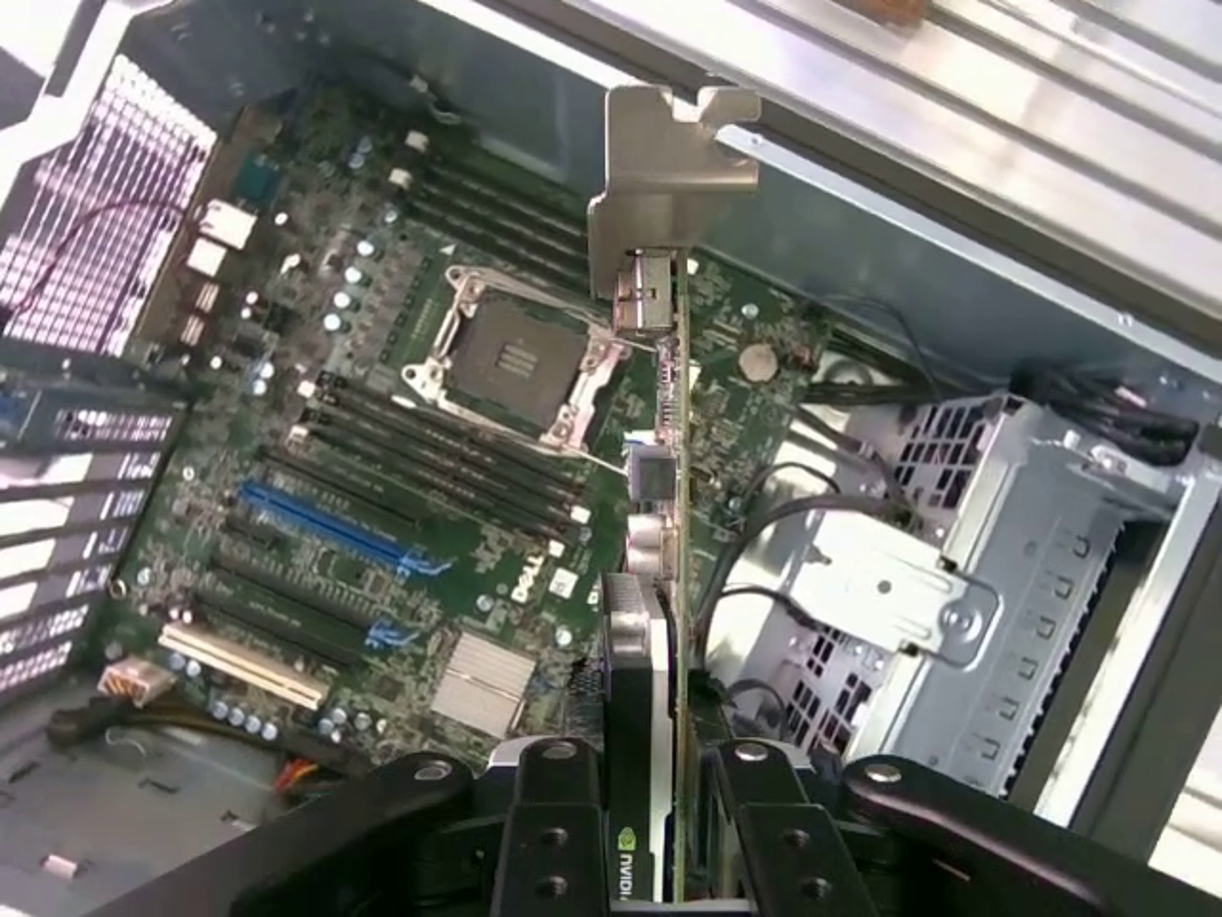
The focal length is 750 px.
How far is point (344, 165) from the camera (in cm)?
38.2
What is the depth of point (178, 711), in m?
0.379
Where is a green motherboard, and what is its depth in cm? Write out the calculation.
Position in the image: (312, 459)
Opposite edges: (318, 733), (492, 155)
Apparent size = √((492 - 318)² + (733 - 155)²) = 604 px
True size ≈ 30.9 cm
Distance from the camera = focal length × true size / apparent size = 750 × 30.9 / 604 = 38.4 cm
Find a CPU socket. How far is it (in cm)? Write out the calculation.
Position in the image: (520, 362)
Opposite edges: (440, 330), (596, 393)
Apparent size = √((596 - 440)² + (393 - 330)²) = 168 px
True size ≈ 8.6 cm
Distance from the camera = focal length × true size / apparent size = 750 × 8.6 / 168 = 38.4 cm
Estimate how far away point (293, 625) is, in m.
0.386
